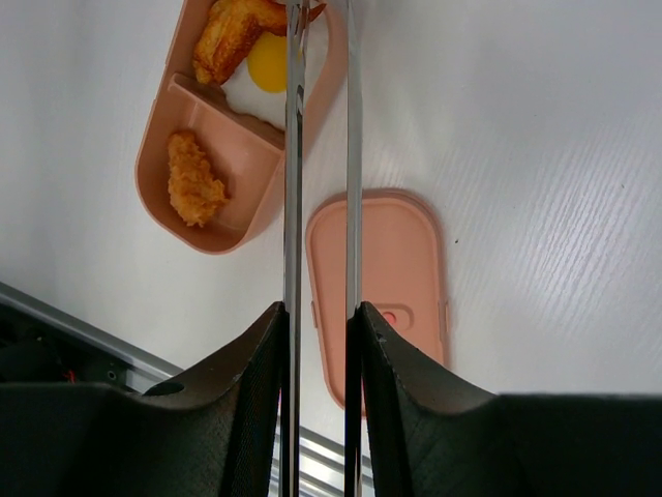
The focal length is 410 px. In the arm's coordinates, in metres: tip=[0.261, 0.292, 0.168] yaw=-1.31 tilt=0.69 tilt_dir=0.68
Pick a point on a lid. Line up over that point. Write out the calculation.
Lid: at (403, 264)
Going straight down, the gripper lands at: (389, 232)
Offset right in the image ~ 0.012 m
Offset up in the image ~ -0.023 m
Image right, in the arm's axes = (cos(yaw), sin(yaw)) = (cos(-1.31), sin(-1.31)) = (0.258, -0.966)
Image up, in the arm's axes = (-sin(yaw), cos(yaw)) = (0.966, 0.258)
Move = offset right * image right + offset up * image up = 0.012 * (0.258, -0.966) + (-0.023) * (0.966, 0.258) = (-0.019, -0.018) m
Target = tip + move = (0.261, 0.292) + (-0.019, -0.018) = (0.242, 0.274) m
Length of the move = sqrt((-0.019)**2 + (-0.018)**2) = 0.026 m
Lined up before the move (within 0.02 m)? 0.026 >= 0.02, so no
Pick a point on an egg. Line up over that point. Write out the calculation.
Egg: at (256, 87)
Going straight down, the gripper lands at: (389, 232)
Offset right in the image ~ -0.095 m
Offset up in the image ~ 0.097 m
Image right, in the arm's axes = (cos(yaw), sin(yaw)) = (cos(-1.31), sin(-1.31)) = (0.258, -0.966)
Image up, in the arm's axes = (-sin(yaw), cos(yaw)) = (0.966, 0.258)
Move = offset right * image right + offset up * image up = -0.095 * (0.258, -0.966) + 0.097 * (0.966, 0.258) = (0.069, 0.117) m
Target = tip + move = (0.261, 0.292) + (0.069, 0.117) = (0.330, 0.409) m
Length of the move = sqrt(0.069**2 + 0.117**2) = 0.136 m
Lined up before the move (within 0.02 m)? 0.136 >= 0.02, so no
